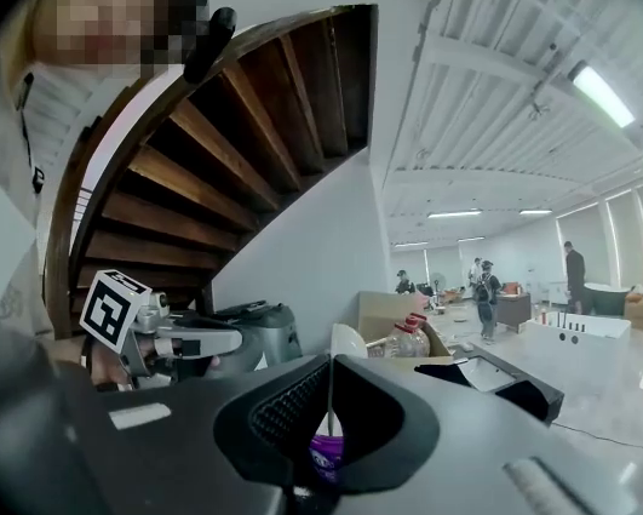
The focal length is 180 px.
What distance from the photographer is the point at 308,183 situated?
1620mm

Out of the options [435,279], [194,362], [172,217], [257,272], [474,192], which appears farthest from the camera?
[435,279]

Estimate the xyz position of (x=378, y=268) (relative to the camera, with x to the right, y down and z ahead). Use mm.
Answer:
(499, 94, 1561)

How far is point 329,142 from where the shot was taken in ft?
4.610

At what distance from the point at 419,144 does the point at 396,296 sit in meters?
1.620

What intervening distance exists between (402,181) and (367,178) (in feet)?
2.601

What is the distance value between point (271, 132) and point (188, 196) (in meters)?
0.611

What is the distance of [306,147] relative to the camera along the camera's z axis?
125.7 cm

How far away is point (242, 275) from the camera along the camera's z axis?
5.581ft

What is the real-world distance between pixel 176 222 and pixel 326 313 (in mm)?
1327

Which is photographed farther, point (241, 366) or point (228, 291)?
point (228, 291)

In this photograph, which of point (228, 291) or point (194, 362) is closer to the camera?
point (194, 362)

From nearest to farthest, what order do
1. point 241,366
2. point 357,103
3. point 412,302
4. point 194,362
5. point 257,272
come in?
point 194,362 < point 241,366 < point 357,103 < point 412,302 < point 257,272

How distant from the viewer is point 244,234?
5.539ft

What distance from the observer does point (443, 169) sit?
6.732 feet

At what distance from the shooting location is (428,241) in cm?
431.9

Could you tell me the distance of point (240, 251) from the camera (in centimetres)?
171.4

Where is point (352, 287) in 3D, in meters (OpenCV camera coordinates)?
(0.272, 0.263, 1.564)

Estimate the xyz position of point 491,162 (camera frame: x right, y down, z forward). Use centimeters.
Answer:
(223.2, -130.7, 173.3)

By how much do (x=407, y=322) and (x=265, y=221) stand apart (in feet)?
4.693

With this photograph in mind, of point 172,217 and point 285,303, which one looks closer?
point 172,217

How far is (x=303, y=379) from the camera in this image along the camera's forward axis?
76 mm

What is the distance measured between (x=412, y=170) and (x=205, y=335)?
263.7 cm
